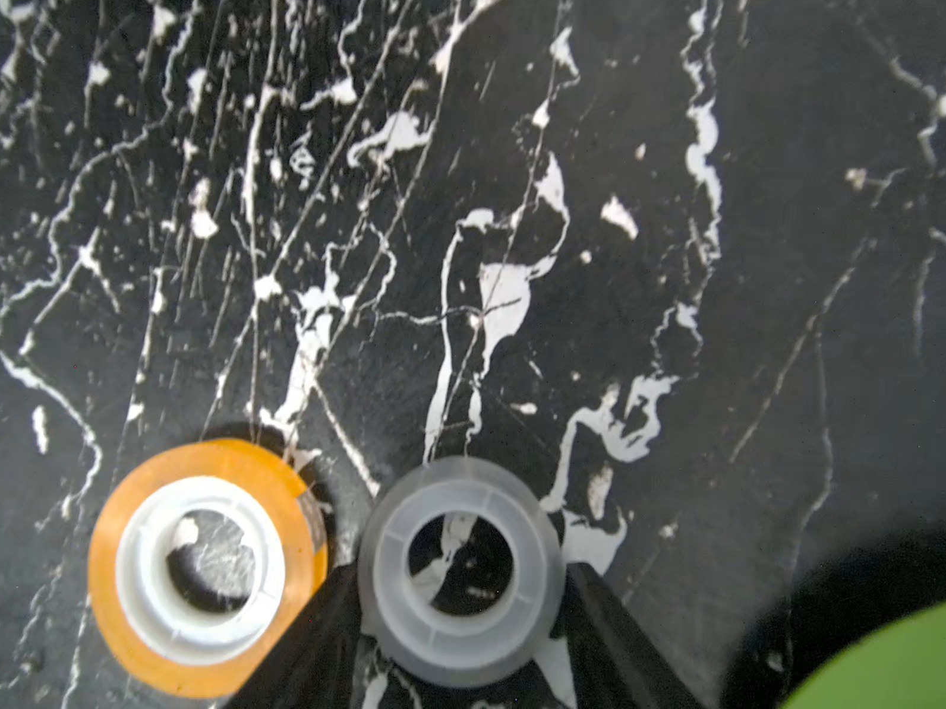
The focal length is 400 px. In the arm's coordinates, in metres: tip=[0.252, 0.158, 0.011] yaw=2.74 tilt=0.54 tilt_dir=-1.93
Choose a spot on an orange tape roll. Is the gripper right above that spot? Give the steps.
Orange tape roll: at (192, 651)
Going straight down, the gripper lands at: (465, 580)
Error right in the image: about -0.064 m
Error up in the image: about -0.015 m
Image right, in the arm's axes = (cos(yaw), sin(yaw)) = (cos(2.74), sin(2.74)) = (-0.920, 0.391)
Image up, in the arm's axes = (-sin(yaw), cos(yaw)) = (-0.391, -0.920)
Move = error right * image right + error up * image up = -0.064 * (-0.920, 0.391) + (-0.015) * (-0.391, -0.920) = (0.065, -0.011) m
New position = tip + move = (0.252, 0.158) + (0.065, -0.011) = (0.317, 0.147) m
Length of the move = sqrt(0.065^2 + (-0.011)^2) = 0.066 m
Lined up (within 0.02 m)? 0.066 >= 0.02, so no
